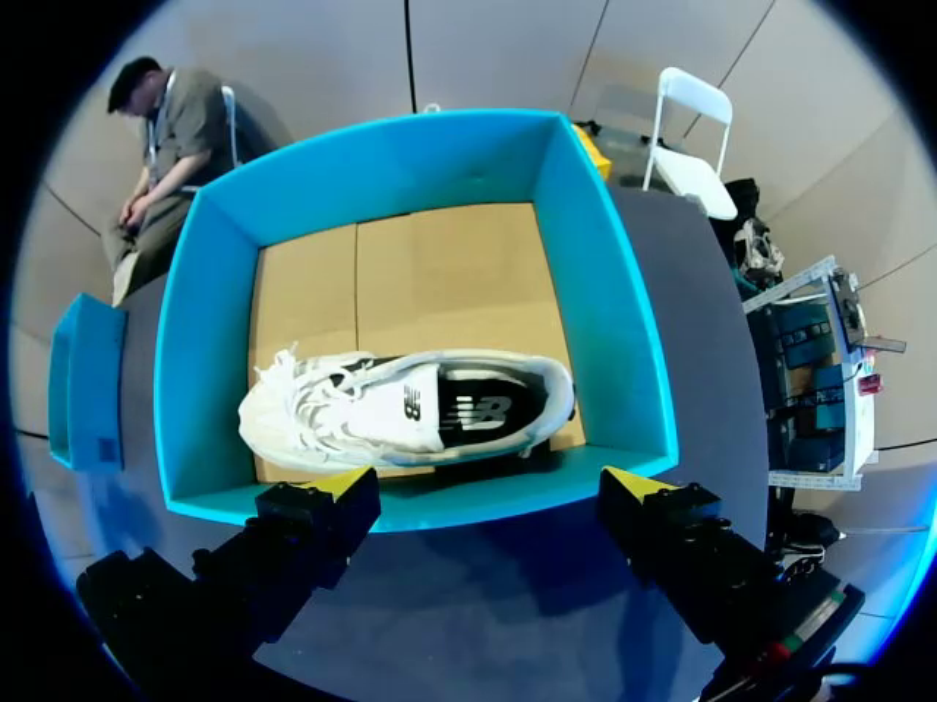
Between the shoe located at 434,408 and the dark insole located at 479,410, how far is it, in centimeters? Tell me briefly. About 7.3cm, straight-line.
Distance between the white tongue located at 396,413 and the shoebox located at 437,204 please
(Unit: centimeters) Tell me briefly. Roughly 25.0cm.
How much is the width of the shoe located at 434,408, in centimeters? Tell me briefly. Approximately 6.9cm.
Does the shoebox located at 437,204 or the white tongue sit farther from the camera? Tell me briefly. The shoebox, I'd say.
